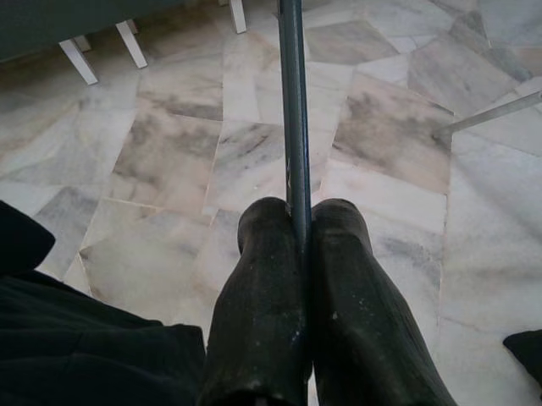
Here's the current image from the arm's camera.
Work out how far the surface at x=74, y=140 is from the camera's viewpoint. In centimeters, please. Approximately 106.1cm
which is nearer, the surface at x=271, y=96 or the surface at x=484, y=123 The surface at x=484, y=123
Any idea how far the surface at x=290, y=240 is from the surface at x=484, y=123? In centimeters, please. Approximately 105.6cm
How much distance separates the camera from the surface at x=290, y=240? In centimeters, please. Approximately 7.3cm
Is the camera closer to the surface at x=75, y=118 than to the surface at x=384, y=213? True or false? False
